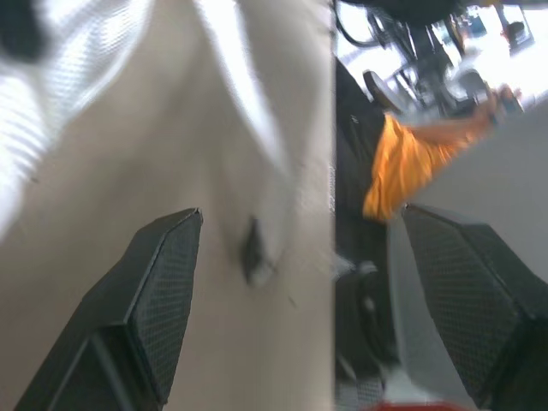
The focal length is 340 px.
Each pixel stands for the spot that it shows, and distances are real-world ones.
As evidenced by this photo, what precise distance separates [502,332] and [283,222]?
0.411 feet

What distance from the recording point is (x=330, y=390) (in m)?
0.16

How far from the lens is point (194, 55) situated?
0.18 m

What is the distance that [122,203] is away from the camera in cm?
12.2

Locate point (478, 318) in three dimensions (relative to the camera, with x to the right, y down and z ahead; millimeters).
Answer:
(40, 23, 68)

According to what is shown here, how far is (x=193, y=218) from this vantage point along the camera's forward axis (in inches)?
3.77

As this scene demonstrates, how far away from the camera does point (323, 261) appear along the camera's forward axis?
193 millimetres

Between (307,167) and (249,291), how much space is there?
0.335 ft

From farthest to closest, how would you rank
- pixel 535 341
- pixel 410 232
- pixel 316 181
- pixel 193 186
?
pixel 316 181
pixel 193 186
pixel 410 232
pixel 535 341

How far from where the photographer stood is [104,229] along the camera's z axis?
11.3 centimetres

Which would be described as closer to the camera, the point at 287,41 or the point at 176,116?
the point at 176,116

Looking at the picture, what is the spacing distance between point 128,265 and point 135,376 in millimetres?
20

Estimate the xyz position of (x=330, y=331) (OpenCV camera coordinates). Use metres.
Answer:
(0.027, 0.066, 0.175)

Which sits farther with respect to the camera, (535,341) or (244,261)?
(244,261)

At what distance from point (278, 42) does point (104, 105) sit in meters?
0.17

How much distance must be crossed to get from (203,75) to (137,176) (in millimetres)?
78

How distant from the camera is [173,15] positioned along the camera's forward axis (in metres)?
0.18

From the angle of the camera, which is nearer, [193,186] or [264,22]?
[193,186]

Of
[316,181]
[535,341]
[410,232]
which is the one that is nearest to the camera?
[535,341]

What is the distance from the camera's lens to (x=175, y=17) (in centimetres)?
18.2

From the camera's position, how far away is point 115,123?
0.13 meters

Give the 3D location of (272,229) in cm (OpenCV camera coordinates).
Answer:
(-0.2, 1.3, 17.2)
